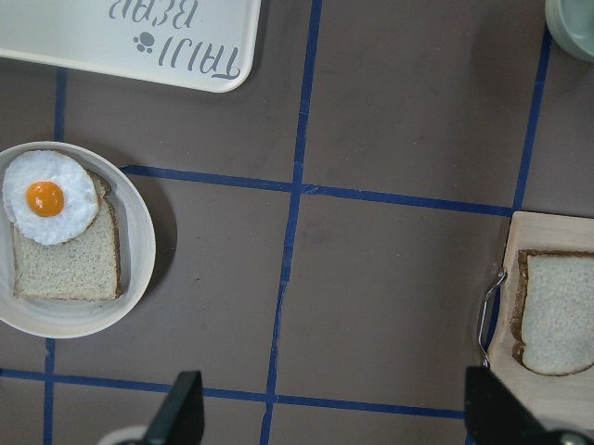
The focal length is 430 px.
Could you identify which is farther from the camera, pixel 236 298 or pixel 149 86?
pixel 236 298

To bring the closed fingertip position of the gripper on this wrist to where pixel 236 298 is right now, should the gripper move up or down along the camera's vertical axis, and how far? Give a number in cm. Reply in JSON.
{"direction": "down", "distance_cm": 2.5}

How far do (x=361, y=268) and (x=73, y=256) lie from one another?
30.0cm

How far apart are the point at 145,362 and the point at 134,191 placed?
195 mm

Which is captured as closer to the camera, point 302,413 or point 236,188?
point 236,188

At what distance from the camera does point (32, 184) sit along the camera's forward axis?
0.42m

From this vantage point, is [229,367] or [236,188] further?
[229,367]

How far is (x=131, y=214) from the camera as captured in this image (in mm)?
446

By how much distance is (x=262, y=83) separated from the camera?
0.44 m

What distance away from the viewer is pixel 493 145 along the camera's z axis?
45.4cm

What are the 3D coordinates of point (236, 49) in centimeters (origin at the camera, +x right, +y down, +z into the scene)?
(-6.2, -17.2, 42.9)

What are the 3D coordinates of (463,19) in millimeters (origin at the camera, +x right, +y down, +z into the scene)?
(166, -205, 433)

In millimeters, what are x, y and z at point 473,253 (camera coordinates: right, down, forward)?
(191, 34, 471)

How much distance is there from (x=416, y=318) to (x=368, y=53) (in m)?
0.29

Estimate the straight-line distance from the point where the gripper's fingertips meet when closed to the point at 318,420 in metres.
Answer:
0.38

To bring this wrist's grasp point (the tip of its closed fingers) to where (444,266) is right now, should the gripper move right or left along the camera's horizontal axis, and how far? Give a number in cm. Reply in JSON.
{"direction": "right", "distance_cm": 14.7}

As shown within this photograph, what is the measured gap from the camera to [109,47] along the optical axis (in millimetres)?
424

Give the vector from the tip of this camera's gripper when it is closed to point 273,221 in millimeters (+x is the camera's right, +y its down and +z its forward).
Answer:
(-39, -59, 298)

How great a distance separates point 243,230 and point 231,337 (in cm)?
12.1

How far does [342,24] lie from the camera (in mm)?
430

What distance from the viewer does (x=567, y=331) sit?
45.9cm

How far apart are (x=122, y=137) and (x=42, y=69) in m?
0.10

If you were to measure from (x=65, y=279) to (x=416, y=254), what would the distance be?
1.210 feet

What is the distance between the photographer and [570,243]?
460 millimetres

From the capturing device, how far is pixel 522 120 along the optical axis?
0.45 m
